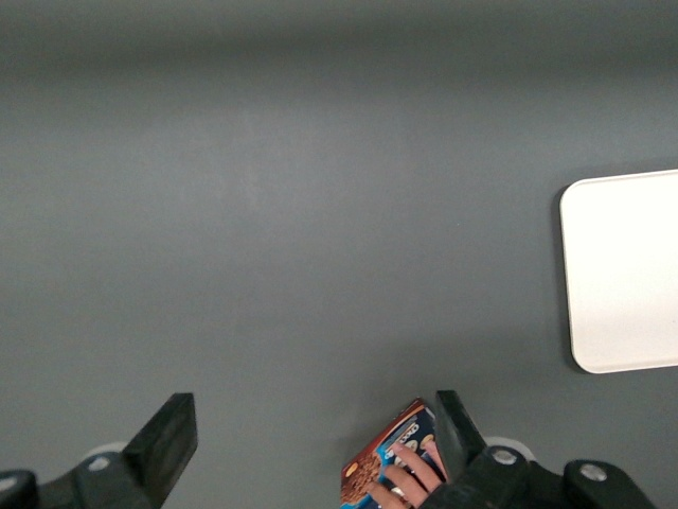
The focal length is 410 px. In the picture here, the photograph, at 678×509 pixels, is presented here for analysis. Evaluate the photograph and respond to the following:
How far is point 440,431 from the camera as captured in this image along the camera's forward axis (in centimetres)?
13.7

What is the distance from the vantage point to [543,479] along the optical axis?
10.1 centimetres

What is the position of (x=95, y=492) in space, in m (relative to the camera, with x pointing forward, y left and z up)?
(0.090, 0.054, -0.051)

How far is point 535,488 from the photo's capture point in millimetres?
98

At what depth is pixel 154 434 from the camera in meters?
0.120

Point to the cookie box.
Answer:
(366,474)

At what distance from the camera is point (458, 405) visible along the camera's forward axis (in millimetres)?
133

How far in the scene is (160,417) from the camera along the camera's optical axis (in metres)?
0.129

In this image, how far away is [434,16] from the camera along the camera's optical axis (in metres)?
0.265

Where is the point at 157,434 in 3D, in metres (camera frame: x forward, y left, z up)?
(0.121, 0.055, -0.051)

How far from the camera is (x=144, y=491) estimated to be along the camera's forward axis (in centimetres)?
9.4
